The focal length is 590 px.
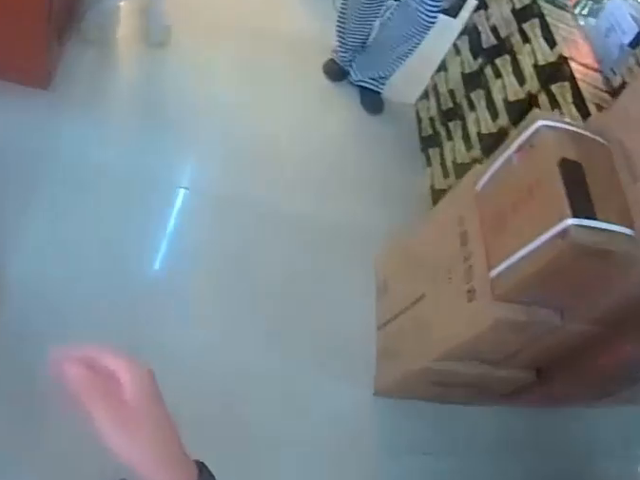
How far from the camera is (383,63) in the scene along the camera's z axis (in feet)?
8.324

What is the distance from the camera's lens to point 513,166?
1370mm

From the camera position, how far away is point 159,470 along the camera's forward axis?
401 millimetres

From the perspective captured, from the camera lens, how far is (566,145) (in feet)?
4.310

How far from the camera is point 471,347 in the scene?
1.488 meters

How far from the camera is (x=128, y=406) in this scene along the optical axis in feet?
1.303

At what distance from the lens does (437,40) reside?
11.385ft
